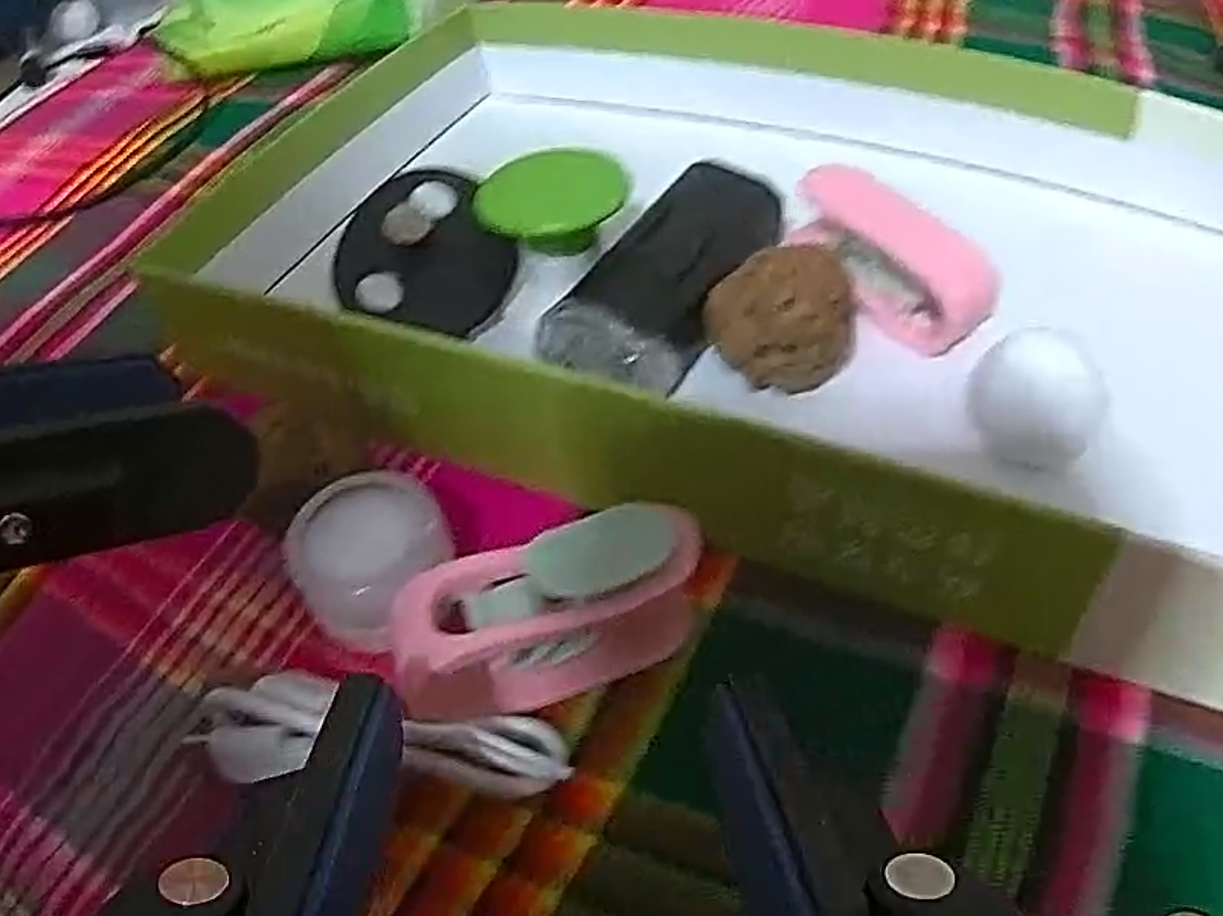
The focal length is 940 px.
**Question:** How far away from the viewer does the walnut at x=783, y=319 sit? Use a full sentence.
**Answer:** The distance from the camera to the walnut at x=783, y=319 is 16.7 centimetres.

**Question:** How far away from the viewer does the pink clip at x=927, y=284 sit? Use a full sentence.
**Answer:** The distance from the camera to the pink clip at x=927, y=284 is 17.4 centimetres.

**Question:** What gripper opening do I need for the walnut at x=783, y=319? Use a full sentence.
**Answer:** From the image, the width of the walnut at x=783, y=319 is estimated at 2.9 centimetres.

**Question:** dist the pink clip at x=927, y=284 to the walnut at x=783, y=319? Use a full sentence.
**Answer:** The distance from the pink clip at x=927, y=284 to the walnut at x=783, y=319 is 3.5 centimetres.

